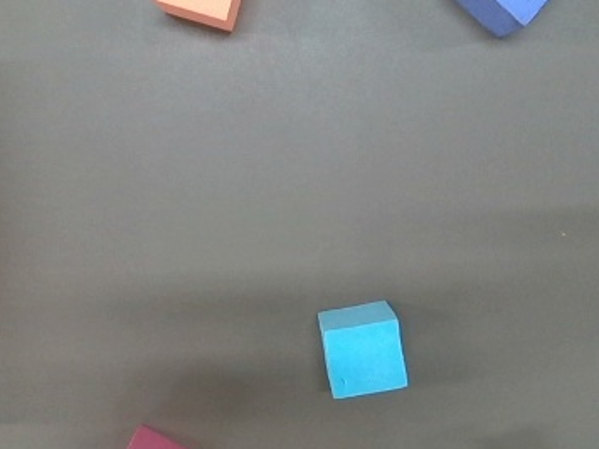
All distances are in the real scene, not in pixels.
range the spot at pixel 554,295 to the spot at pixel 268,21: 0.34 m
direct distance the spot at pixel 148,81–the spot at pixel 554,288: 0.40 m
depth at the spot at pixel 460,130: 0.57 m
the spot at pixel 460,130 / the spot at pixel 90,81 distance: 0.32 m
